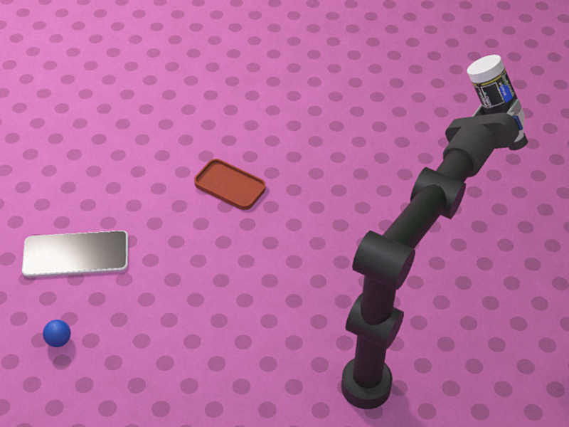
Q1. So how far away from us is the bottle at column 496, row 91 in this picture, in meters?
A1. 1.49

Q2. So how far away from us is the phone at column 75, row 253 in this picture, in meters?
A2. 1.61

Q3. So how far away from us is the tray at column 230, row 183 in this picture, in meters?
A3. 1.71

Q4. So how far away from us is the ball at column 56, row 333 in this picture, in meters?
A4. 1.48

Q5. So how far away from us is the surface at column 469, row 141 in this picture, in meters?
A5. 1.44

